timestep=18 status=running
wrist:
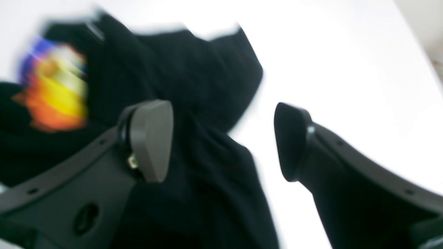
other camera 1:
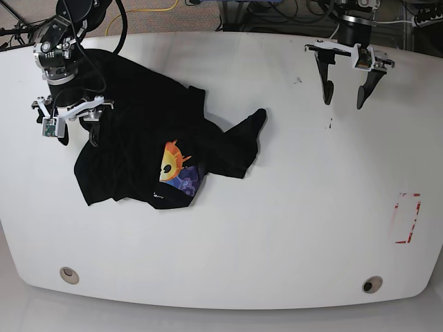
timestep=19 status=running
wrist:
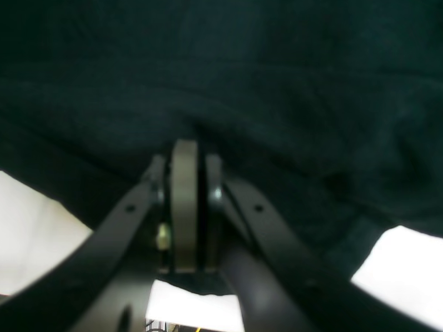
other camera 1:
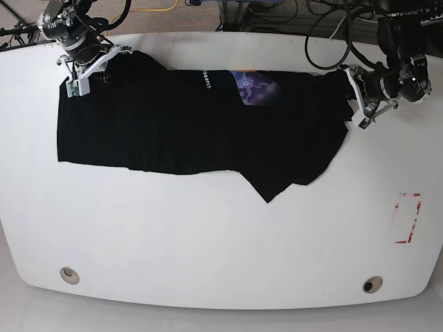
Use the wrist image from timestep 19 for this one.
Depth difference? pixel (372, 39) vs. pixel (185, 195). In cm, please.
6.0 cm.
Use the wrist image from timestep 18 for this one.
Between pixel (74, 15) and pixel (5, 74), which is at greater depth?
Pixel (74, 15).
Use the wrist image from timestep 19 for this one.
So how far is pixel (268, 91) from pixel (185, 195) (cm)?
8.0 cm.
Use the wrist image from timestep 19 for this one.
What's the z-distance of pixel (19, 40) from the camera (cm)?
14.6 cm.
